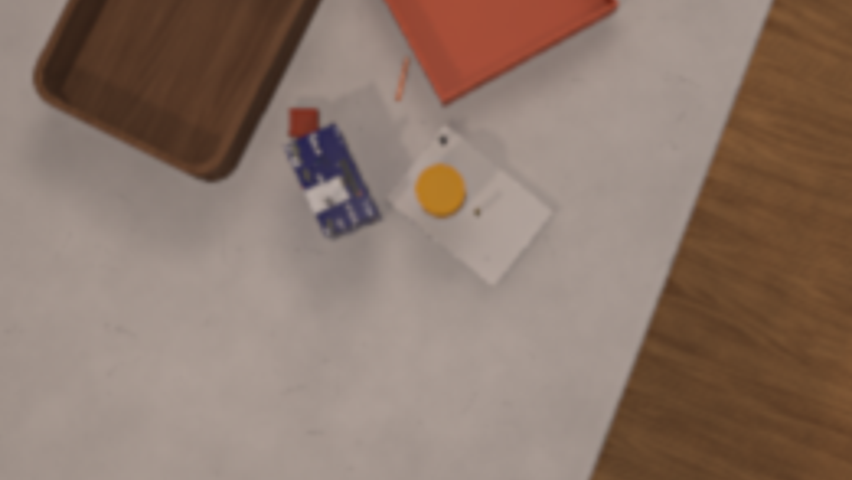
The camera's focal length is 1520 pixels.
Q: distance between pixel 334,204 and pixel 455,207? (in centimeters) 9.2
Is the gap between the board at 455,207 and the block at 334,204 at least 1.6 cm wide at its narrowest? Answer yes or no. No
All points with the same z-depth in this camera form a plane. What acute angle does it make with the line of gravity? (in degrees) 87
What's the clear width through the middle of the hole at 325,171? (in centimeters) 2.1
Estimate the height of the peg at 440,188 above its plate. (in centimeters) 5.6
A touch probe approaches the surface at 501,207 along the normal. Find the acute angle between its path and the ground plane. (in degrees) 90
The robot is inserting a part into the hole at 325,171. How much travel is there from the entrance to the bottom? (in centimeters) 0.5
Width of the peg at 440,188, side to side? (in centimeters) 3.9
